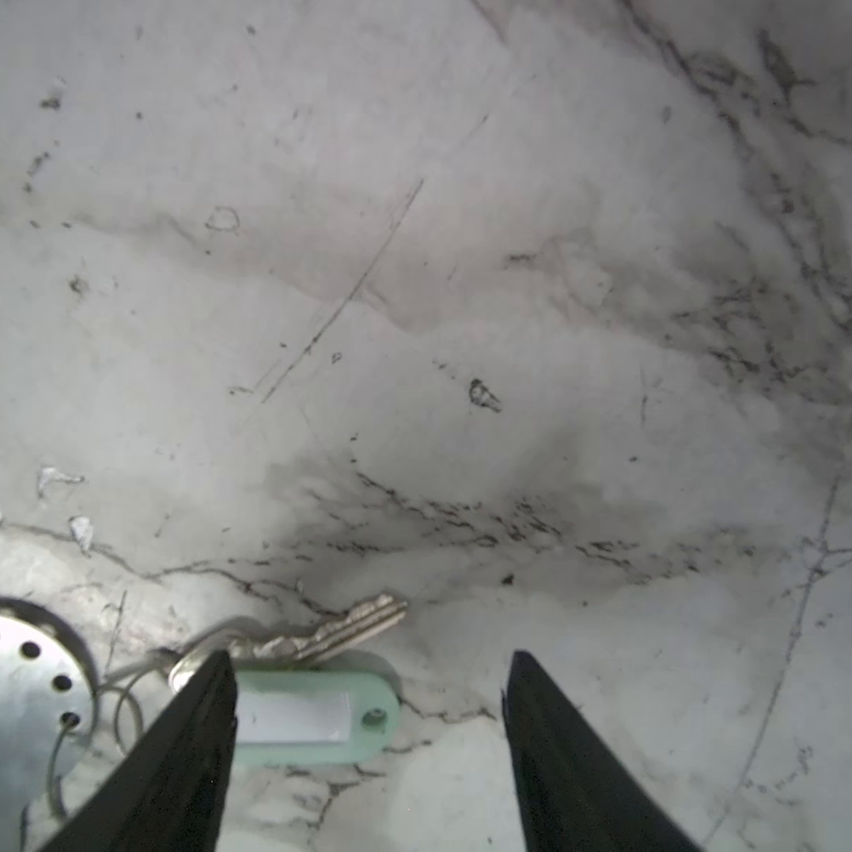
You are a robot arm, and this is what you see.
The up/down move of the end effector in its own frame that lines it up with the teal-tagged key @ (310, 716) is 24 millimetres down.
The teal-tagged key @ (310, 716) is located 29 millimetres from the end effector's fingertips.
